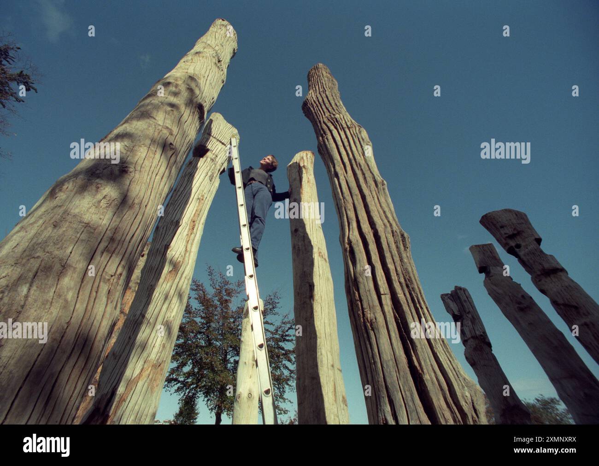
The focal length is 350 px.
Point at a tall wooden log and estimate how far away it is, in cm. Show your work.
Position in the image: (383, 282)
Opposite edges: (314, 66), (433, 423)
Span in the image = √((433 − 314)² + (423 − 66)²) = 376 px
Physical span ≈ 359.8 cm
Distance = focal length × physical span / span in the image = 350 × 359.8 / 376 = 334.9 cm
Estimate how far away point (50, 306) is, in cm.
202.2
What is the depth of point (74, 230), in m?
2.216
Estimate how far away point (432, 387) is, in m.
2.841
